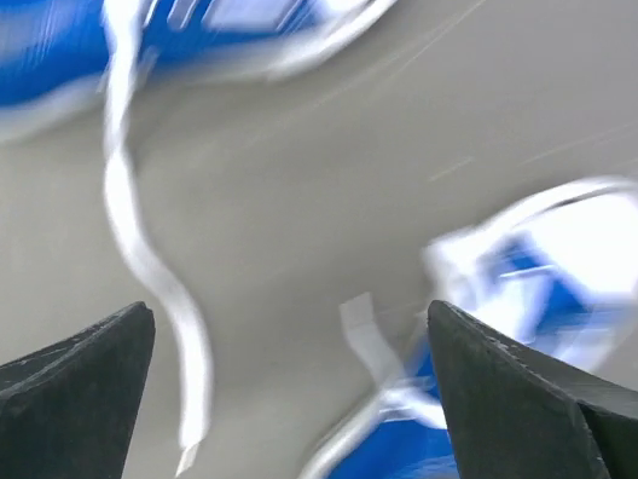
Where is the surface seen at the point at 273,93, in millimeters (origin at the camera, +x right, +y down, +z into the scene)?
(-28, -89, 290)

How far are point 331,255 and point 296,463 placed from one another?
0.13 metres

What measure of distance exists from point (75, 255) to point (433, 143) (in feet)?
0.75

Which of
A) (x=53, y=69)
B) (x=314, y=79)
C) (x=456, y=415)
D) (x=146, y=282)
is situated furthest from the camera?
(x=314, y=79)

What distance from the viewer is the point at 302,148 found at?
293 millimetres

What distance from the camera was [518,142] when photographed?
318 millimetres

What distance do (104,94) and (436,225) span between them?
0.21 m

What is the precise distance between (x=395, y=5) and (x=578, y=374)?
10.85 inches

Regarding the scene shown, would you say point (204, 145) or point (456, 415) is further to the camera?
point (204, 145)

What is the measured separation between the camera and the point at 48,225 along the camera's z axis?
26.6 centimetres

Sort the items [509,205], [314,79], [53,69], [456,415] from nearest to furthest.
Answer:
[456,415] → [53,69] → [314,79] → [509,205]

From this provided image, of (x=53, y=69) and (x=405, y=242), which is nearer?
(x=53, y=69)

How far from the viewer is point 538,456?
84 millimetres

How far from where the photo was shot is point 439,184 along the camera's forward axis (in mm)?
307

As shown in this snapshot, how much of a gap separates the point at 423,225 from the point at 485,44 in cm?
12.7

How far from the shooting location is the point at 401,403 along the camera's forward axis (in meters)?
0.26

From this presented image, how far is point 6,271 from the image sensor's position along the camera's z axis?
0.26m

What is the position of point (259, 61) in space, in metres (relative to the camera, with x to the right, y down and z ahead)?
(-0.033, -0.097, 0.257)

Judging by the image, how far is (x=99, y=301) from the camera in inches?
10.63

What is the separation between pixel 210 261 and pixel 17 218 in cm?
11.3

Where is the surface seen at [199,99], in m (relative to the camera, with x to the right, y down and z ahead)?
(-0.071, -0.083, 0.281)

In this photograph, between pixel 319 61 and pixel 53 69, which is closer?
pixel 53 69

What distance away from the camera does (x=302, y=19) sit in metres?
0.25
